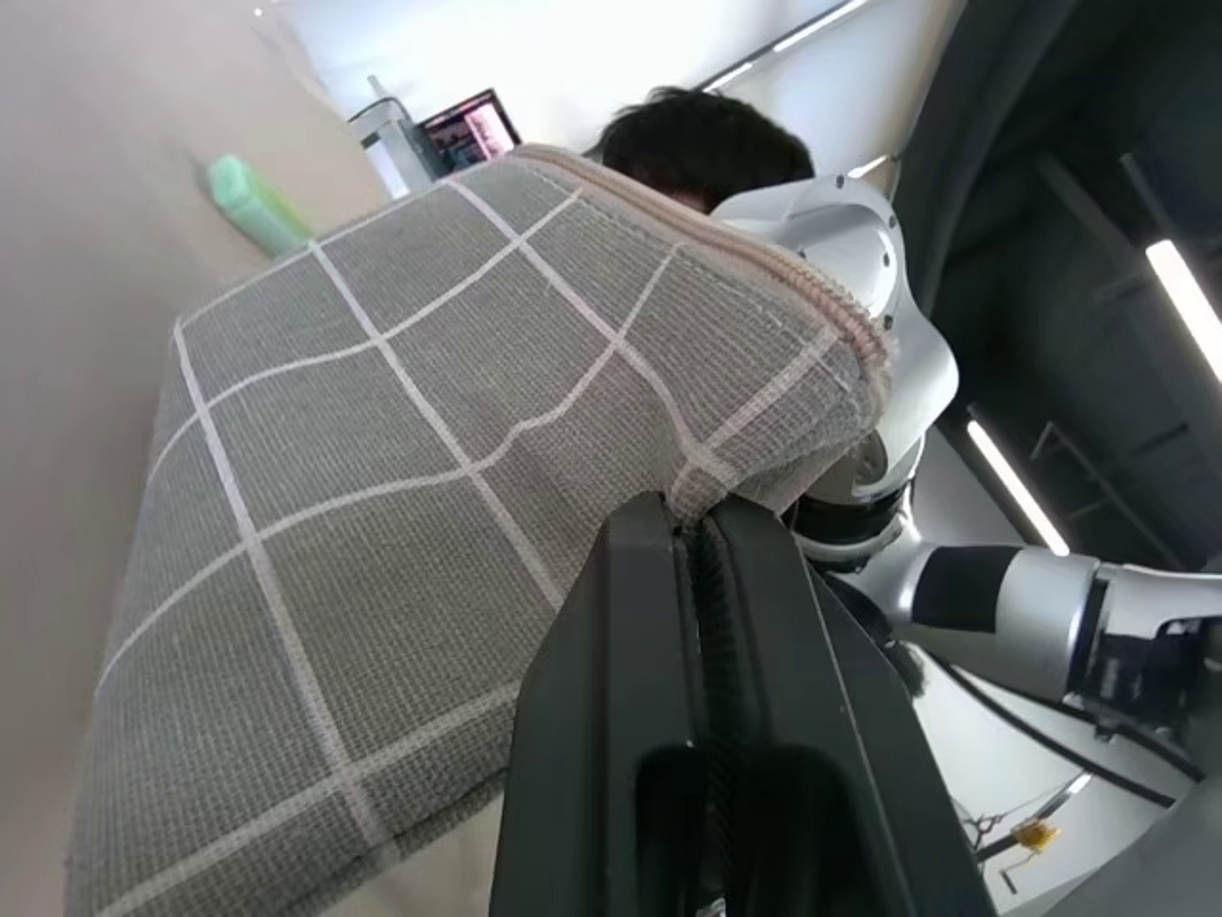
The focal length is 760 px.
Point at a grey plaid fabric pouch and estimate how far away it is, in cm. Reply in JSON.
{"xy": [405, 425], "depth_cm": 13.0}
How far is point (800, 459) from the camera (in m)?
0.099
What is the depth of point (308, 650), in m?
0.098
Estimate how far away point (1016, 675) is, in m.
0.335
